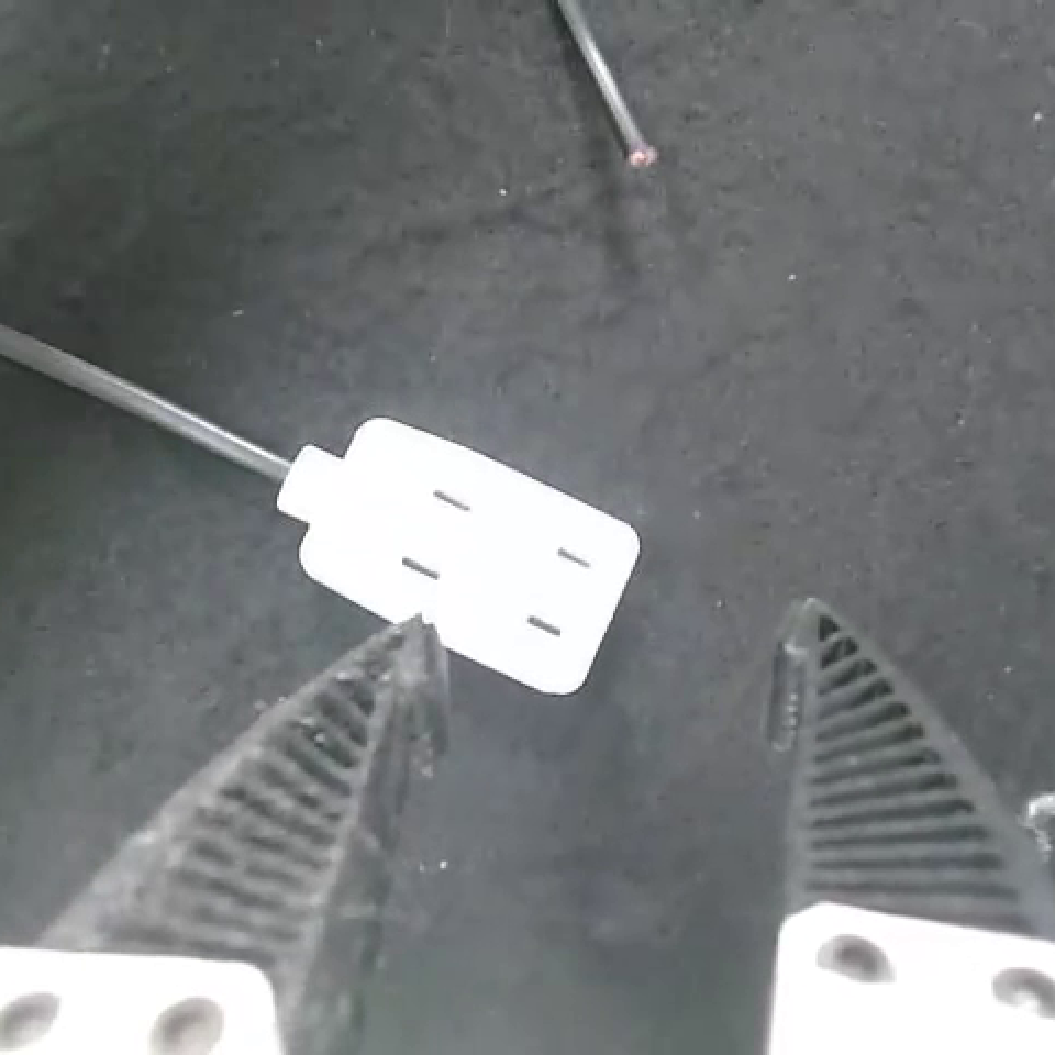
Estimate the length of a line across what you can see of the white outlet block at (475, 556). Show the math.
Actual span ~ 5.7 cm
Endpoints: (291, 470), (609, 619)
Apparent span = sqrt((609 - 291)**2 + (619 - 470)**2) = 351 px
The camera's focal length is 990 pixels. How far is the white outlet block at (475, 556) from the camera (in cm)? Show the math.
Distance = focal length * actual span / apparent span = 990 * 5.7 / 351 = 16.1 cm
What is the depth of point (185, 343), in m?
0.173
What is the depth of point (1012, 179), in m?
0.212
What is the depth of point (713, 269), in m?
0.195
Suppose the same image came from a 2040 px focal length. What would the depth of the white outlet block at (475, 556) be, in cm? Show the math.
Distance = focal length * actual span / apparent span = 2040 * 5.7 / 351 = 33.1 cm
